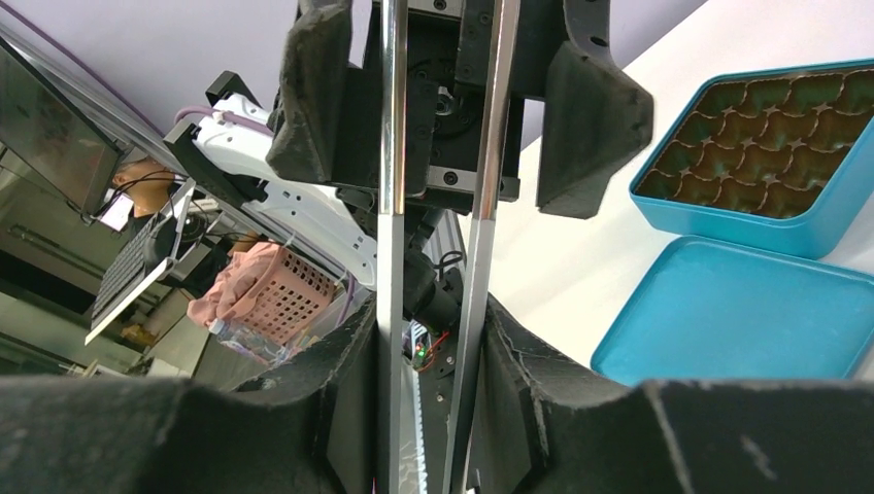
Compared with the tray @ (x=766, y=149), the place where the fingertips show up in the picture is lower.
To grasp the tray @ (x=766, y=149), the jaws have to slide right.
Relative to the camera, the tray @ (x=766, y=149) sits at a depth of 42.9 cm.
